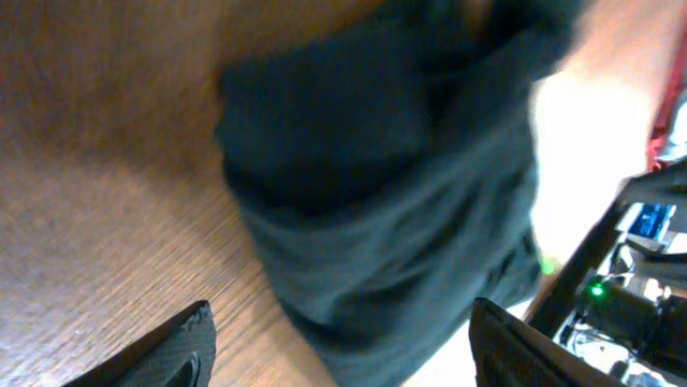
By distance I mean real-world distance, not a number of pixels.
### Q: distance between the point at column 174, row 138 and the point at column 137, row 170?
about 1.4 cm

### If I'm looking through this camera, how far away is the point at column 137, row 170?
about 9.9 cm

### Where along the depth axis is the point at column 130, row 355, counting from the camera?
about 6.5 cm

